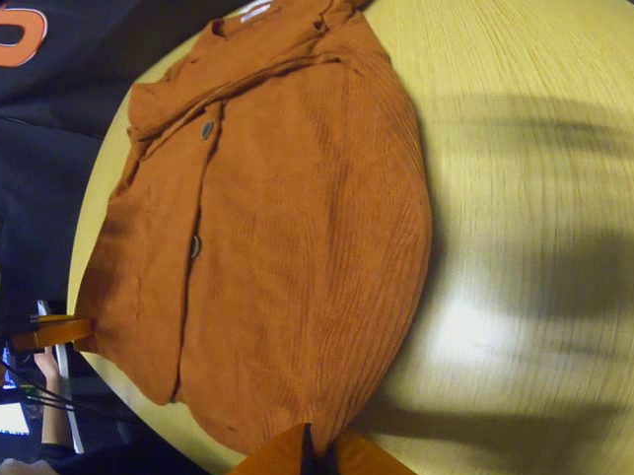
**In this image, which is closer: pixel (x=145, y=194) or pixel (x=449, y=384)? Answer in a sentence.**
Out of pixel (x=145, y=194) and pixel (x=449, y=384), closest to the camera is pixel (x=449, y=384).

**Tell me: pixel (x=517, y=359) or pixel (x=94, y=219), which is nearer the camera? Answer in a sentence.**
Pixel (x=517, y=359) and pixel (x=94, y=219) differ in depth, and the closer of them is pixel (x=517, y=359).

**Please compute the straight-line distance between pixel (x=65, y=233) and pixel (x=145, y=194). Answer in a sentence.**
Between pixel (x=65, y=233) and pixel (x=145, y=194), the distance is 96.6 centimetres.

